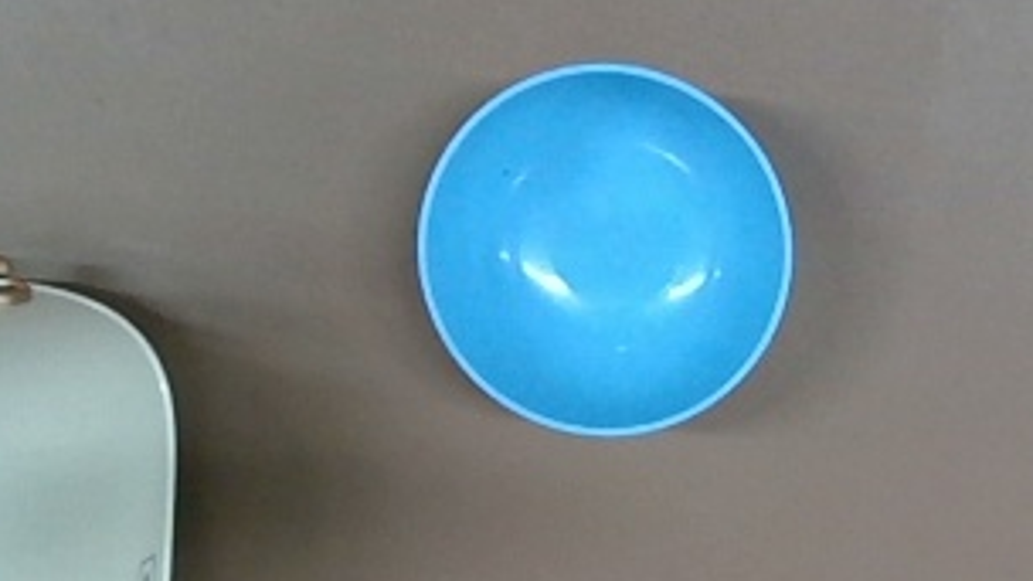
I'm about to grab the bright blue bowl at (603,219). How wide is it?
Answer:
0.134 m or so.
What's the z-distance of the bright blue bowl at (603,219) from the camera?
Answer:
The bright blue bowl at (603,219) sits about 0.510 m away.
